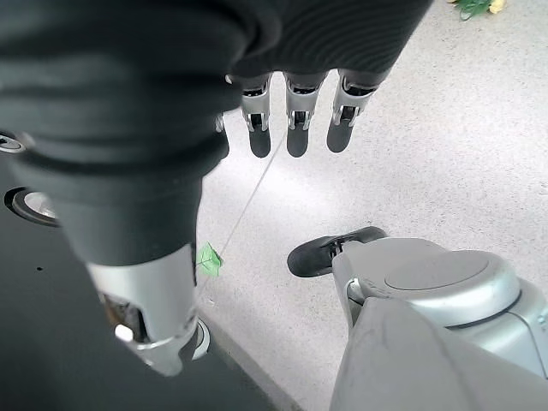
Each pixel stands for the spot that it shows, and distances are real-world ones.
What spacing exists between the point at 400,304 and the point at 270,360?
0.461m

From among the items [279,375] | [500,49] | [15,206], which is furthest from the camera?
[15,206]

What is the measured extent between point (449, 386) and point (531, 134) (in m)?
0.463

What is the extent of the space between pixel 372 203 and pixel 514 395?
0.408m

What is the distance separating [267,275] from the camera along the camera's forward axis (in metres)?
0.558

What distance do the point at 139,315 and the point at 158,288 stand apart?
0.010m

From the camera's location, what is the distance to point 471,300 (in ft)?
0.500

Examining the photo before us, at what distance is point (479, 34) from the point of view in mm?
412

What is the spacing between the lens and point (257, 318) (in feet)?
1.845

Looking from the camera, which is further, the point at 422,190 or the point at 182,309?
the point at 422,190

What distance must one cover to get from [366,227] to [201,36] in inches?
18.87

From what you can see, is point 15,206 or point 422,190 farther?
point 15,206

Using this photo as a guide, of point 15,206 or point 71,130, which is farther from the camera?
point 15,206

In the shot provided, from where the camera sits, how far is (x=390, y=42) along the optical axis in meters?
0.083

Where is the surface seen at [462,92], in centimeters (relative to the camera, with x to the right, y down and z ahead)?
(31.3, -19.6, 42.2)

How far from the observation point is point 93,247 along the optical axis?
0.061 m

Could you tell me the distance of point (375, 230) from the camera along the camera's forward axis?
461mm

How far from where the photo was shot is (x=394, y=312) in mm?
146

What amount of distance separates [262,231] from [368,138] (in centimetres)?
26.8

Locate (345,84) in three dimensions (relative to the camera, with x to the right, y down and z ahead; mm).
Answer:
(40, -64, 130)

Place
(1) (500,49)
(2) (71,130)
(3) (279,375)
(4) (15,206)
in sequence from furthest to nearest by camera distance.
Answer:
(4) (15,206) → (3) (279,375) → (1) (500,49) → (2) (71,130)

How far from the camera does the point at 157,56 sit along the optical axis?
0.143 ft

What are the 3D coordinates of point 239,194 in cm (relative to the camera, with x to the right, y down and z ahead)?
(-4.8, -5.4, 59.7)
